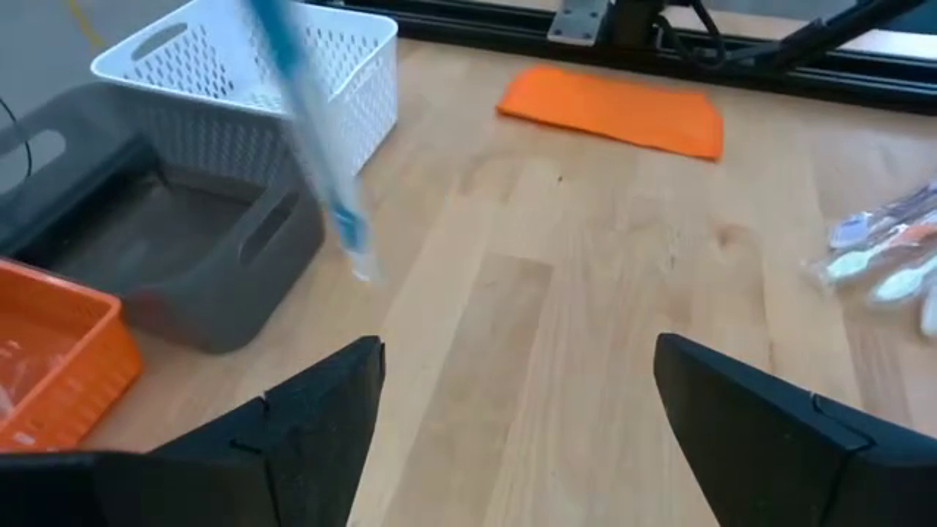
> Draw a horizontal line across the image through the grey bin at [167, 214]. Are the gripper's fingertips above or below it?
below
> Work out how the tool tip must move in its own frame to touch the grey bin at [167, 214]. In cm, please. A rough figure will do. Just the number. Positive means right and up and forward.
[-25, -3, 26]
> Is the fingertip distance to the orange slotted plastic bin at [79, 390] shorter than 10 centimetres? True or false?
false
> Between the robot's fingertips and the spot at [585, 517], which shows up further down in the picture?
the spot at [585, 517]
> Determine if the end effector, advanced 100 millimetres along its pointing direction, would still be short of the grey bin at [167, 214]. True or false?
true
